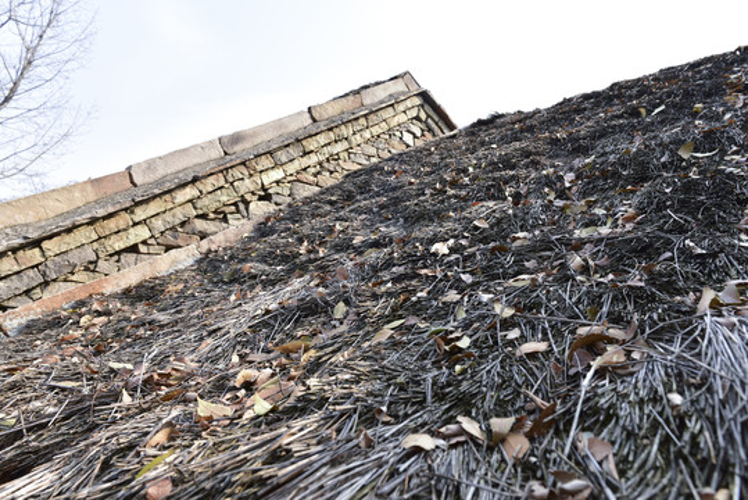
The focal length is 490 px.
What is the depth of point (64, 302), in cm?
181.7
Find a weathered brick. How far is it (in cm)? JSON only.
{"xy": [65, 261], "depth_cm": 187.5}
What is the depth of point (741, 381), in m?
0.708
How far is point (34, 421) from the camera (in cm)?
99.4
